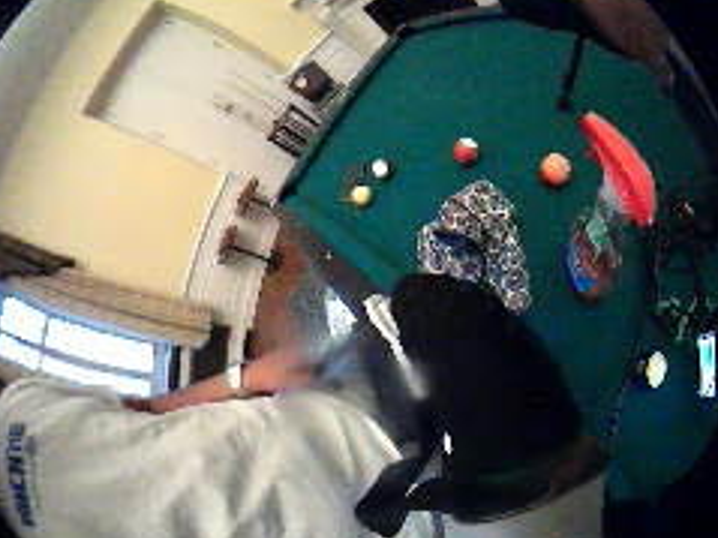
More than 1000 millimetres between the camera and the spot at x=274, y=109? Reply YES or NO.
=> YES.
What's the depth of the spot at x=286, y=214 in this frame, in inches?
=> Close to 37.6 inches.
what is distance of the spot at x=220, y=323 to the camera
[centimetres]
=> Roughly 214.5 centimetres from the viewpoint.
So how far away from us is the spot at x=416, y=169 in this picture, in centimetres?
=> Approximately 59.6 centimetres.
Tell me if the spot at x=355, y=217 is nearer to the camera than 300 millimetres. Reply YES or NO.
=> NO.
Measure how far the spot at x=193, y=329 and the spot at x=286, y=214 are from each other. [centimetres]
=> Somewhere around 165.9 centimetres.
